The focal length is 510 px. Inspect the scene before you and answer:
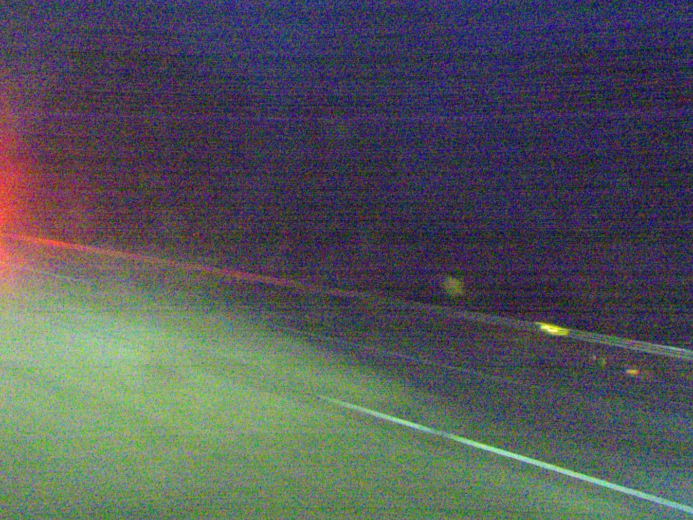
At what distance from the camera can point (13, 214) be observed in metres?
68.2

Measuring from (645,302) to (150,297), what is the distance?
2271cm

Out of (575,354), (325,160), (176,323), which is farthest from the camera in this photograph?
(325,160)

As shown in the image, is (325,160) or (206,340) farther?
(325,160)

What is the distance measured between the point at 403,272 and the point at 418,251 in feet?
5.86

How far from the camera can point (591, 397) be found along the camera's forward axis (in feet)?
26.7

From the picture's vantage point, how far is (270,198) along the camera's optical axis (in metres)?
33.2

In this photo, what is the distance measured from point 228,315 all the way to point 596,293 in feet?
71.4

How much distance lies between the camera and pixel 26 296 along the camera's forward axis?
10.3 m

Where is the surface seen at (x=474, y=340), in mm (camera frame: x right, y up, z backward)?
(3757, -2290, -15193)

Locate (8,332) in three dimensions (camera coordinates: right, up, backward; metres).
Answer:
(-4.71, -0.96, -6.87)

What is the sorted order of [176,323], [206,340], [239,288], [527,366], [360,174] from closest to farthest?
[206,340] → [176,323] → [527,366] → [239,288] → [360,174]

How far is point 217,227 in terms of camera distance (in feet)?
121

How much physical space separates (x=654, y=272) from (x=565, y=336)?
11149 millimetres

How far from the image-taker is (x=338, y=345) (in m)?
9.72

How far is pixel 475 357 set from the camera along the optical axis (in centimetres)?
1117

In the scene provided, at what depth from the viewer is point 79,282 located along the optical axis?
14.0 m

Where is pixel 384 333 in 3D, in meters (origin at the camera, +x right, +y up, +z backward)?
(0.92, -1.74, -12.58)

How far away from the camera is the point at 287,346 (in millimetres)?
8803

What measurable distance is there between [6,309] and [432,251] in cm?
2948

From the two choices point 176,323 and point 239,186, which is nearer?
point 176,323

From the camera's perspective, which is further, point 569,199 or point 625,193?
point 569,199

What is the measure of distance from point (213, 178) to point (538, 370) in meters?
29.1
